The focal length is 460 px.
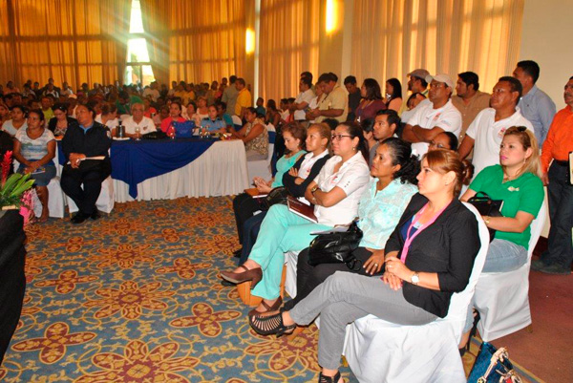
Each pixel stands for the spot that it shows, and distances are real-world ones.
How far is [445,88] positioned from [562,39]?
4.47 feet

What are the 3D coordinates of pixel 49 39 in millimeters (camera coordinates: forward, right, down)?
(19516, -9998, -6397)

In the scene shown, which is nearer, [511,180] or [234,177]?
[511,180]

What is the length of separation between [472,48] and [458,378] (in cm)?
513

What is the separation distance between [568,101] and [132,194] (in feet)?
16.1

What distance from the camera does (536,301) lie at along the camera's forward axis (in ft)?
11.6

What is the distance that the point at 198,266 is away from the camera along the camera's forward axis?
161 inches

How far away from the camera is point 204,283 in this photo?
3754 mm

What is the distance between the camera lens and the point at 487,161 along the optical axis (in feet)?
12.5

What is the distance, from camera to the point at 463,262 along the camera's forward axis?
2076 millimetres

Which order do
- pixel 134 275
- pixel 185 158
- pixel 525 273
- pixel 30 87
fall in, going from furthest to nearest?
pixel 30 87 > pixel 185 158 > pixel 134 275 > pixel 525 273

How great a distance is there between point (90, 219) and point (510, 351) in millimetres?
4522

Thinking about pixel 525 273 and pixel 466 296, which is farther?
pixel 525 273

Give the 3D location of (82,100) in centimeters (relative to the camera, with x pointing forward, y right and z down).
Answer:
(993, -437, -194)

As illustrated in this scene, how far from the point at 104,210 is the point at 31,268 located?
1714 mm

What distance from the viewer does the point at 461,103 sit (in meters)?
5.12

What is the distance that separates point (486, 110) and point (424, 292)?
2312mm

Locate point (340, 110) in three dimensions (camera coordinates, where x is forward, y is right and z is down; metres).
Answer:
(6.94, 0.81, -1.22)

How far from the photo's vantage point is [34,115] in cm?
527

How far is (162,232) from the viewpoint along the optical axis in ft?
16.3

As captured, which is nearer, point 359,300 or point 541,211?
point 359,300

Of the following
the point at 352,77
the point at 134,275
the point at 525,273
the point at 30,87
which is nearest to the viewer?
the point at 525,273

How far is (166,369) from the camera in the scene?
8.55ft
